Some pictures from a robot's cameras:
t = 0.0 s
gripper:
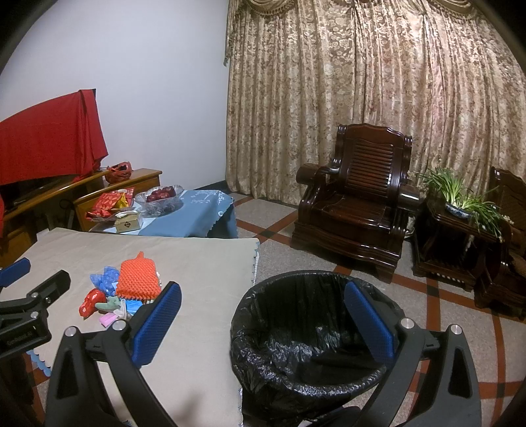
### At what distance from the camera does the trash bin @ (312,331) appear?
1.5 feet.

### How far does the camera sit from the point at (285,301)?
1.5 feet.

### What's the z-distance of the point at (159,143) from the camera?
6.0 feet.

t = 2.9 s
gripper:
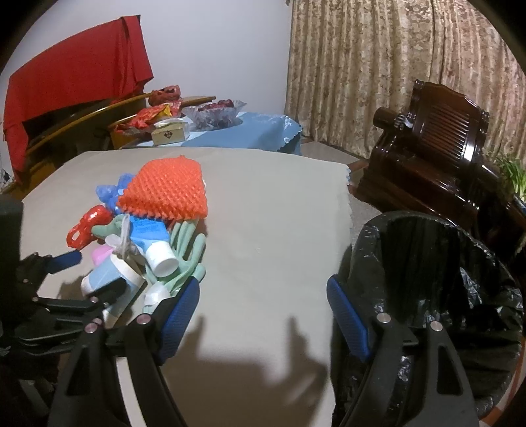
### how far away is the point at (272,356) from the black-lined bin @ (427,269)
1.0 feet.

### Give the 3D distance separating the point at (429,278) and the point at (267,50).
8.2 feet.

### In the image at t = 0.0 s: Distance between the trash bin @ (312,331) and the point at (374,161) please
5.1 feet.

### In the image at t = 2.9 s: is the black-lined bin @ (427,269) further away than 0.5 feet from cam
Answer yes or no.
Yes.

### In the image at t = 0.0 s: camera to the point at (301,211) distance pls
4.6 feet.

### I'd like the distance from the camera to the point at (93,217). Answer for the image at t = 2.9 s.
0.8 feet.

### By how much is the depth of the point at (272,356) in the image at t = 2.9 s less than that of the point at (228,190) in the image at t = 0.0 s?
8.8 feet.

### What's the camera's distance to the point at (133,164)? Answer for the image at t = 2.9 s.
1.6 feet.

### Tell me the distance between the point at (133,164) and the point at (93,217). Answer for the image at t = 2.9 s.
1.0 feet.

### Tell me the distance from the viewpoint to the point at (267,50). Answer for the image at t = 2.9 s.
5.4 feet.

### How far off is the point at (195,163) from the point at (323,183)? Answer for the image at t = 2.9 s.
0.8 feet.

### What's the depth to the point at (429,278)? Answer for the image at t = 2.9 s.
0.9 feet.

